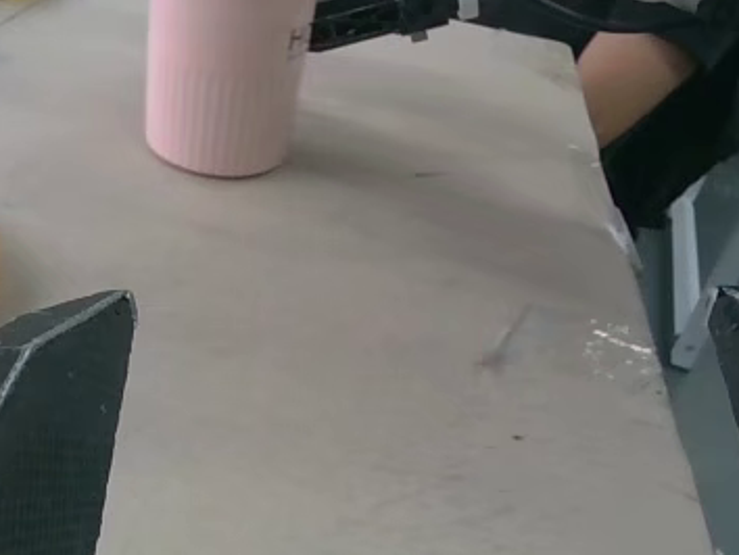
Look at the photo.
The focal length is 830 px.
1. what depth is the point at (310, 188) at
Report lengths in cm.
approximately 41.8cm
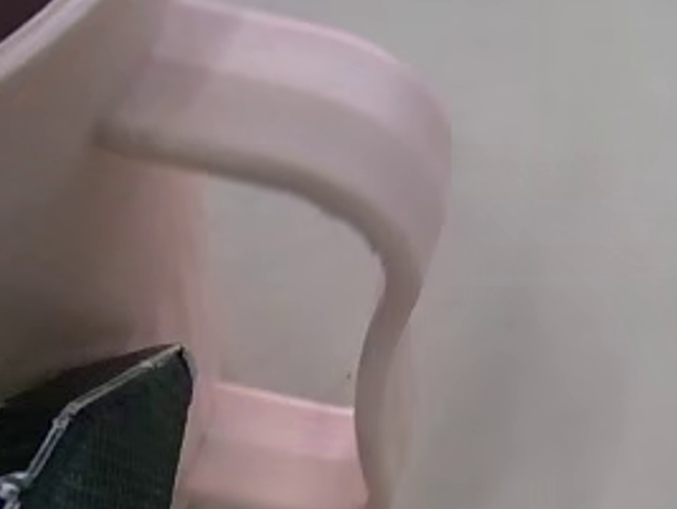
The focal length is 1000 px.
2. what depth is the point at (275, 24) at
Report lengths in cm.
approximately 9.4cm
